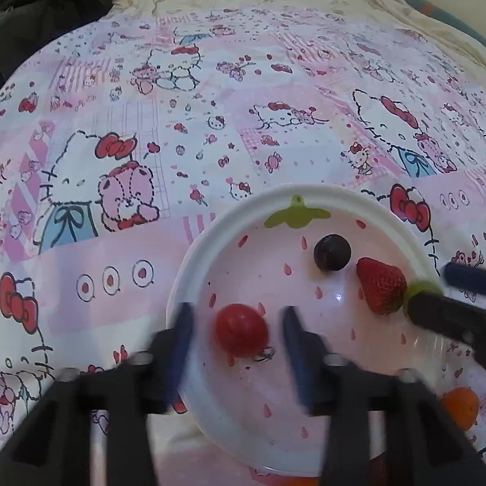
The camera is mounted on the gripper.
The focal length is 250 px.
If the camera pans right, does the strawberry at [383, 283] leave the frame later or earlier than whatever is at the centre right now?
Later.

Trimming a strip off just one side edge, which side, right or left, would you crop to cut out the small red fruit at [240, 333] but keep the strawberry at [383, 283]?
Left.

